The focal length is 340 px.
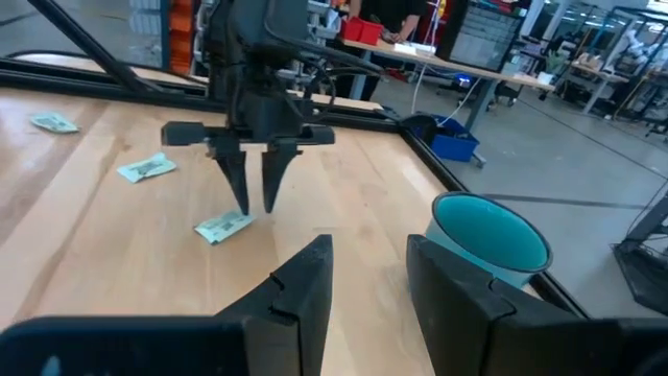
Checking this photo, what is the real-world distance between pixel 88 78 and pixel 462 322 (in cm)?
68.3

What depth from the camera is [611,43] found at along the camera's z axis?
4555 mm

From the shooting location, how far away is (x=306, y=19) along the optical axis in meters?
0.29

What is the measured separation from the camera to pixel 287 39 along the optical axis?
281 mm

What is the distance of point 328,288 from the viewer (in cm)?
8.9

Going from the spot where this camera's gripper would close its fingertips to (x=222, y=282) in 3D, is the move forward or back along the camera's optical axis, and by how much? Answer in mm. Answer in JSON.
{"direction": "forward", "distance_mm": 196}

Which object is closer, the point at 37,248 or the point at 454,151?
the point at 37,248

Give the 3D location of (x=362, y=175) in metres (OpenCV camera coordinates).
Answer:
(0.042, -0.021, 0.532)

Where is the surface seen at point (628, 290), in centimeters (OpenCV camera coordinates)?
(165.9, 57.6, 188.8)

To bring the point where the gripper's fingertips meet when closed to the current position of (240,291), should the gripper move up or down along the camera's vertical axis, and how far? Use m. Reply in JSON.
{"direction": "down", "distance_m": 0.074}

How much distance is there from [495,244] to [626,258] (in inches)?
100.10

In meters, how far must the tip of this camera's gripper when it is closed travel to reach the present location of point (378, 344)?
0.22

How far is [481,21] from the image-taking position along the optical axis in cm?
217.3

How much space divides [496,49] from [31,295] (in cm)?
266.6

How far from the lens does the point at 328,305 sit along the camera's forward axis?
0.09 meters

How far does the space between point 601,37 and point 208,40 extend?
594.4 centimetres

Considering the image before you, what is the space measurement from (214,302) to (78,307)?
0.10 metres

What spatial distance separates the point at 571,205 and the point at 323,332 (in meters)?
3.20

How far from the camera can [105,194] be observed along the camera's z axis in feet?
1.19

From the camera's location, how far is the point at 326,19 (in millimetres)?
1997

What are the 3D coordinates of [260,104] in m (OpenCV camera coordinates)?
(-0.071, -0.080, 0.319)

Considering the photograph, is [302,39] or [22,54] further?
[22,54]

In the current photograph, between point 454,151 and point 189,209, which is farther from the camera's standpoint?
point 454,151

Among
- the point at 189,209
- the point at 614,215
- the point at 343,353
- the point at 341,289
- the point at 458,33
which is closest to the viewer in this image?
the point at 343,353

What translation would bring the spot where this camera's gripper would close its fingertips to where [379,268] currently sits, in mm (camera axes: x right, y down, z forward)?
(37, 69, 260)

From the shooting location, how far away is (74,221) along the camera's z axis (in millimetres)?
321

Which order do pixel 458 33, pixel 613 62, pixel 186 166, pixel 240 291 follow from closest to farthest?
pixel 240 291
pixel 186 166
pixel 458 33
pixel 613 62
